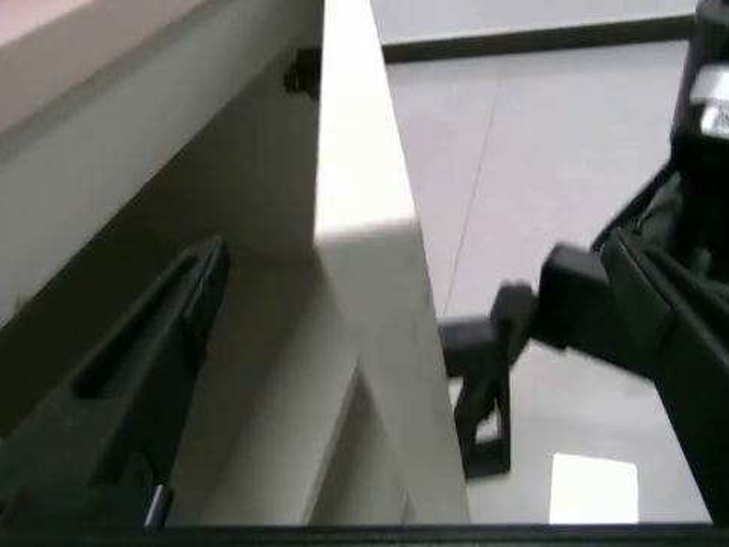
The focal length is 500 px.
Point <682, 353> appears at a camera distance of 95mm.
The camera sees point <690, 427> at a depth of 92mm.
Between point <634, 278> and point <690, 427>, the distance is 35mm.
